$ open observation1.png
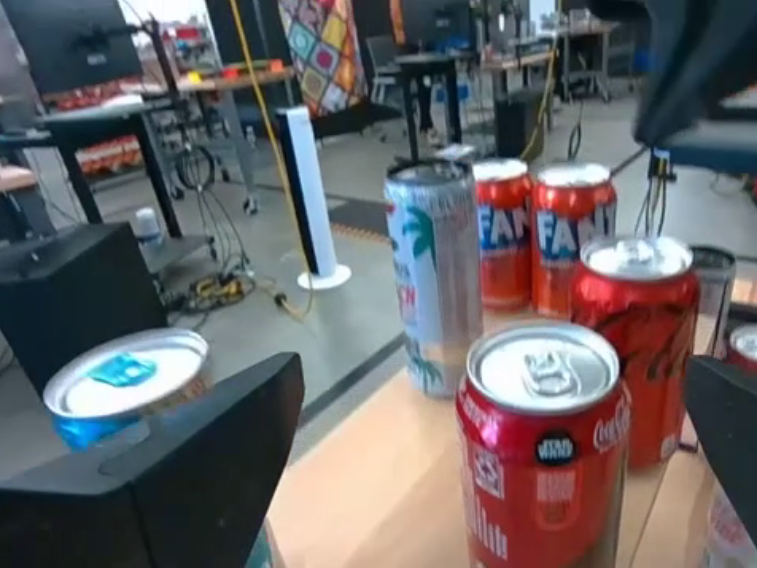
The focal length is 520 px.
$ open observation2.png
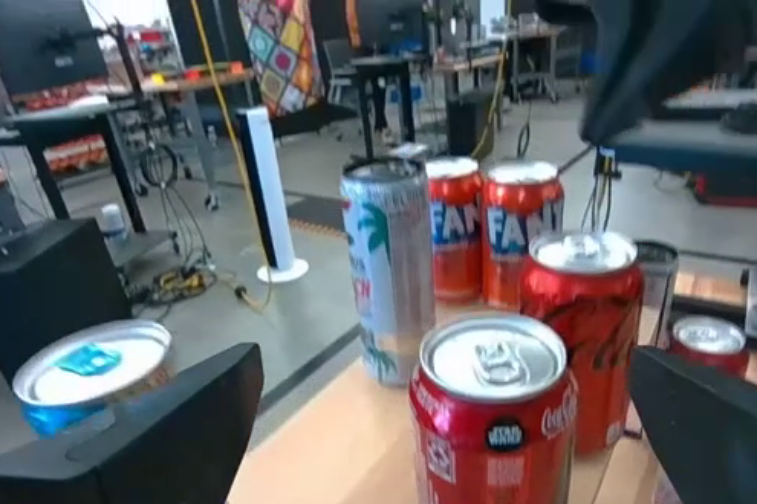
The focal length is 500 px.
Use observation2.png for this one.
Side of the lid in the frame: right.
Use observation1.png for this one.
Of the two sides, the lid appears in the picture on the right.
